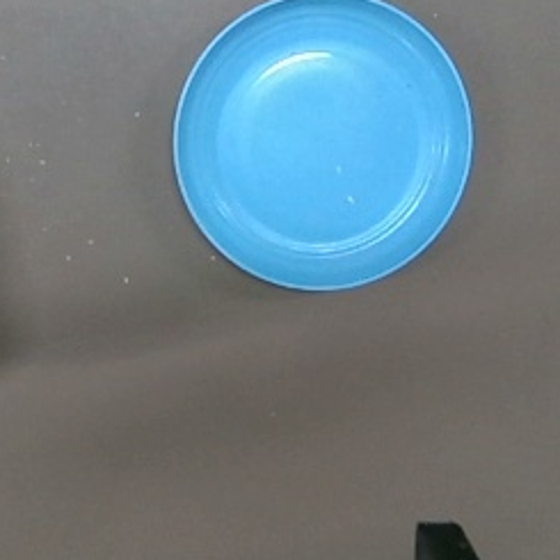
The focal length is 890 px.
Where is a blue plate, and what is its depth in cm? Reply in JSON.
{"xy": [325, 138], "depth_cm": 60.5}
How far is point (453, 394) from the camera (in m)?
0.640
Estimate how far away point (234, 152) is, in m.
0.605
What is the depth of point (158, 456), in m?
0.642
